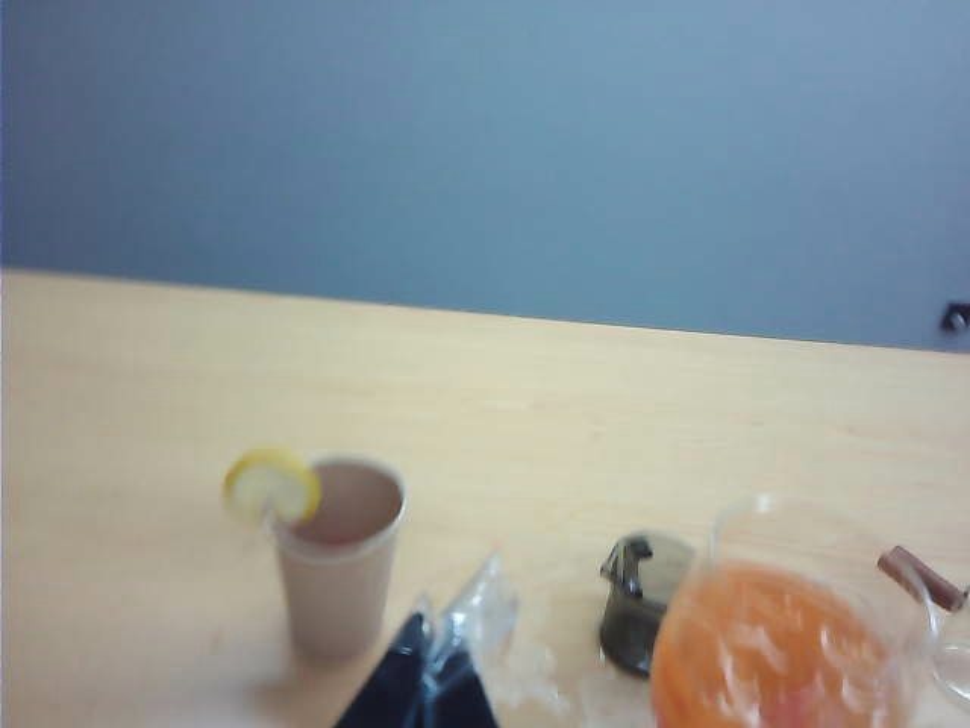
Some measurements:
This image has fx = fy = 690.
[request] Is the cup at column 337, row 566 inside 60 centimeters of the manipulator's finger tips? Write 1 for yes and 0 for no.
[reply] 1
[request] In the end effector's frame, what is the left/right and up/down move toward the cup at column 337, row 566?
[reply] 7.1 centimeters to the left, then 16.9 centimeters down
